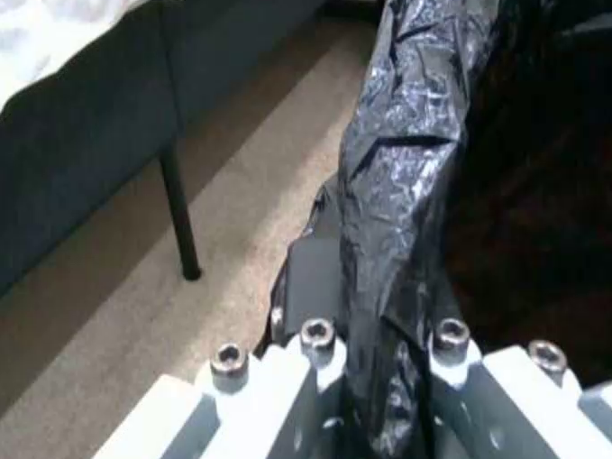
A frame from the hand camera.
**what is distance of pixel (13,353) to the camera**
Somewhere near 60.6 cm.

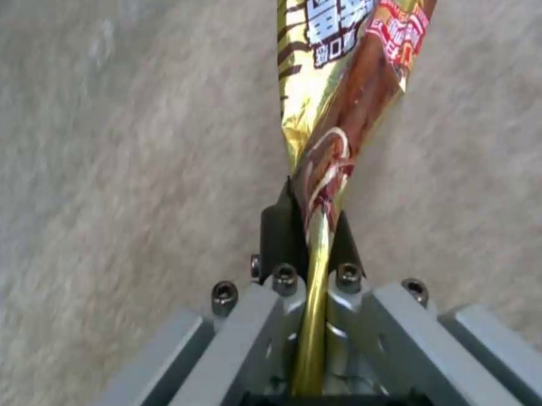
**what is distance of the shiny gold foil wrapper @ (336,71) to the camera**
Somewhere near 13.6 cm.

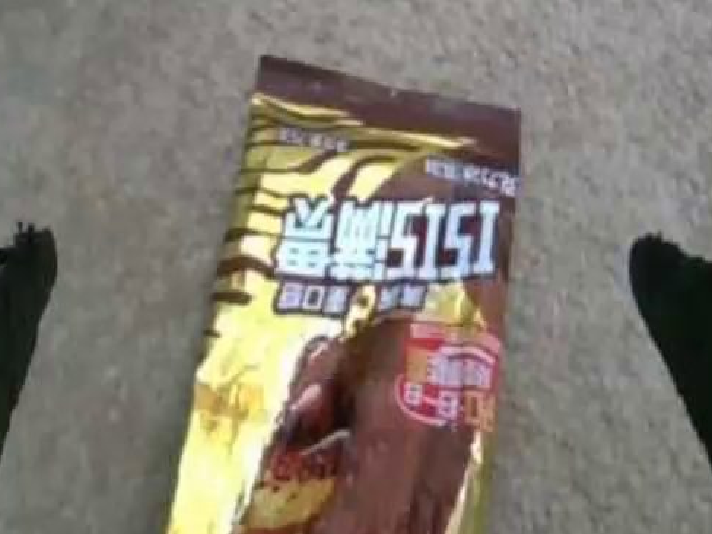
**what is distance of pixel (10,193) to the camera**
Somewhere near 20.4 cm.

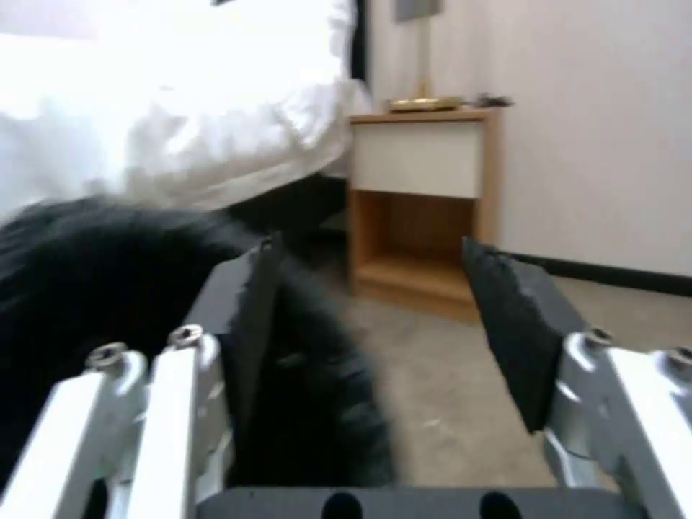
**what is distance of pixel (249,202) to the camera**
Somewhere near 80.8 cm.

